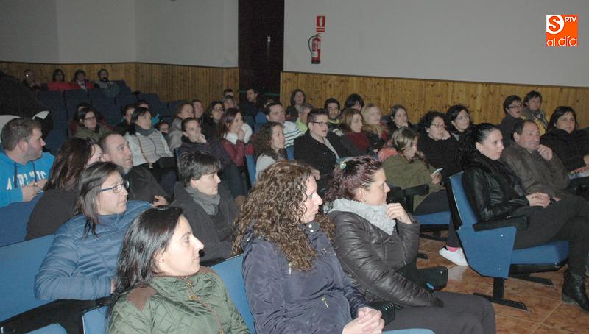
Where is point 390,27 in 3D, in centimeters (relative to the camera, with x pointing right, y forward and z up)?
(178, 994, 259)

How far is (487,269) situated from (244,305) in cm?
205

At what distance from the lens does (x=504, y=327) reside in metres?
3.37

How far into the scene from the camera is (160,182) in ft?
17.0

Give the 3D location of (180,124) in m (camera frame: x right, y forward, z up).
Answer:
(-1.48, 6.92, 0.55)

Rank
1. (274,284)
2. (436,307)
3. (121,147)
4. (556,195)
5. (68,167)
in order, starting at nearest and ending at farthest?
1. (274,284)
2. (436,307)
3. (68,167)
4. (121,147)
5. (556,195)

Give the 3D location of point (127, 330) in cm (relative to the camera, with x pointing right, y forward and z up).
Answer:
(-51, 163, -50)

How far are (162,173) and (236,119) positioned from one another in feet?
3.21

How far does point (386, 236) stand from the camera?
2.66 meters

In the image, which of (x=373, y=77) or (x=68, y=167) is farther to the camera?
(x=373, y=77)

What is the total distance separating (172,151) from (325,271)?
455cm

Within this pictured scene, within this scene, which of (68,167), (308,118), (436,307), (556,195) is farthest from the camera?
(308,118)

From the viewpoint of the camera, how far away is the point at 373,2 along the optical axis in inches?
397

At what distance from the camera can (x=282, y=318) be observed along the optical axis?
2.00 meters

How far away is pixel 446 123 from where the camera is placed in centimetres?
614

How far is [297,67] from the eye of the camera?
1162 cm

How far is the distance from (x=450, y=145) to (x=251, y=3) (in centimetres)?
888

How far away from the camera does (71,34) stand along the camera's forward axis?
13.5 meters

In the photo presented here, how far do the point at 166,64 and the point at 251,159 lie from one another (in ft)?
33.8

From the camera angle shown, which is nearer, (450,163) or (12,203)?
(12,203)

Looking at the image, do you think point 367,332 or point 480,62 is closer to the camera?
point 367,332

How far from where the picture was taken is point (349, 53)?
1065 centimetres

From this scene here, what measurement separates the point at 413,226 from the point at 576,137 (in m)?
3.89
